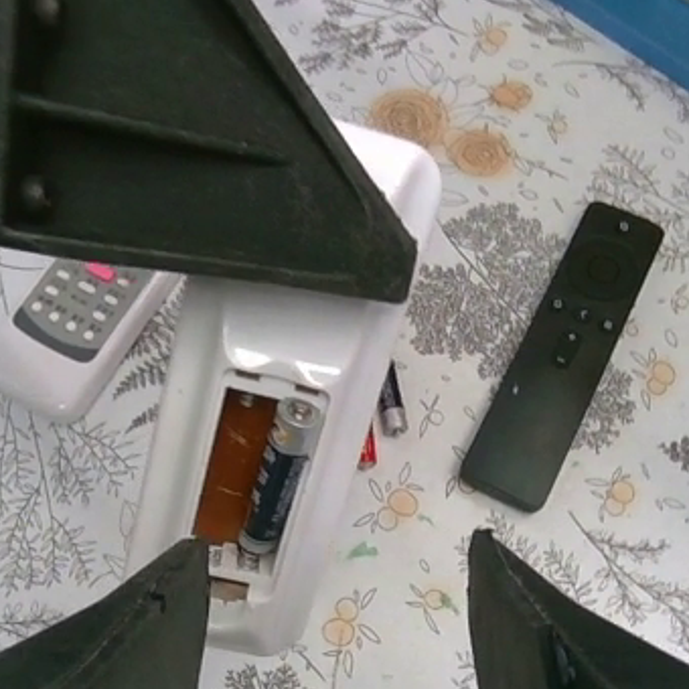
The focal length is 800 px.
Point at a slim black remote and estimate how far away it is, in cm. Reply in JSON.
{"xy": [564, 355], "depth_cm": 34.5}
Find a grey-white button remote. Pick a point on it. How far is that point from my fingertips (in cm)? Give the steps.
Where the fingertips would meet: at (337, 557), depth ≈ 14.9 cm
Grey-white button remote: at (71, 315), depth ≈ 35.5 cm
Forward = object depth − fingertip depth = 35.5 − 14.9 = 20.6 cm
Right of the fingertips ≈ -12.1 cm
Down from the fingertips ≈ -8.1 cm
Total distance = √(forward² + right² + down²) = √(20.6² + (-12.1)² + (-8.1)²) = 25.2 cm
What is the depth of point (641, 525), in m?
0.337
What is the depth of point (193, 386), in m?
0.179
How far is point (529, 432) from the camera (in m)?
0.338
